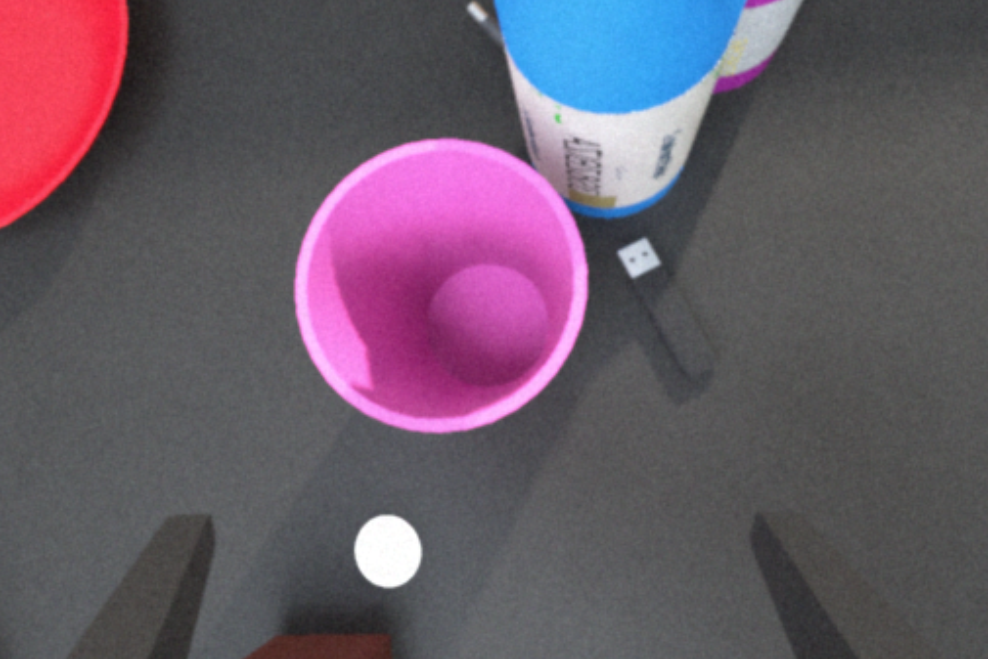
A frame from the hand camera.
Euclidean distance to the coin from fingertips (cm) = 17.4
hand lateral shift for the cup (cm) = 0.3 left
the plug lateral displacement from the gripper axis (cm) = 1.7 right
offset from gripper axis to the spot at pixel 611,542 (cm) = 5.9 right, then 11.7 down
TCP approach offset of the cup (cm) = 17.1
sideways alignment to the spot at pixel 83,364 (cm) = 16.3 left
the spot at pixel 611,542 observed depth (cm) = 27.6
